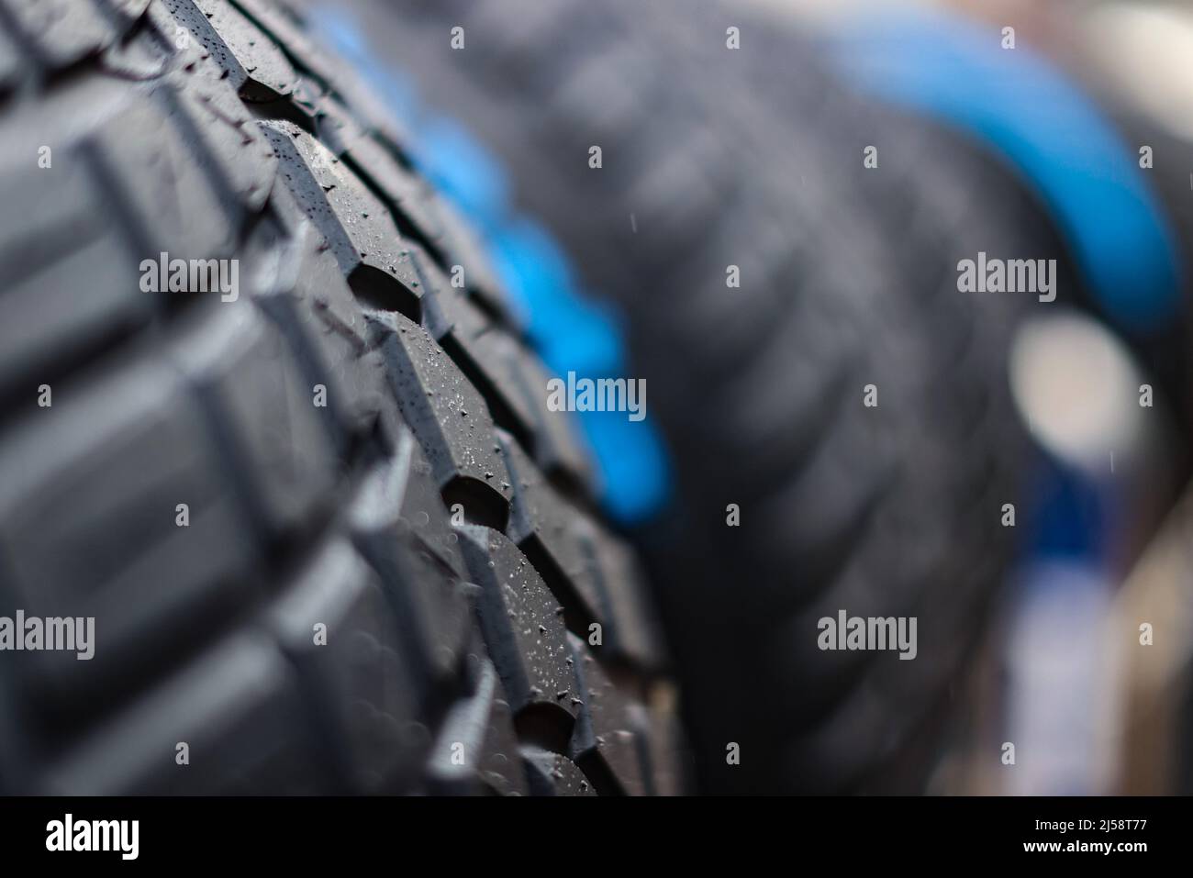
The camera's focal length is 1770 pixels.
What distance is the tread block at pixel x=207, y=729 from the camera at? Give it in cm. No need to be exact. 33 cm
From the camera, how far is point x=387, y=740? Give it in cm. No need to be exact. 35 cm
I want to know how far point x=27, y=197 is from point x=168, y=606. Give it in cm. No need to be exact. 8 cm
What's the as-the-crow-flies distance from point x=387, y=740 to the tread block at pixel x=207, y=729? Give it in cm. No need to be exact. 4 cm
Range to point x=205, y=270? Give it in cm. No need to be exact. 34 cm
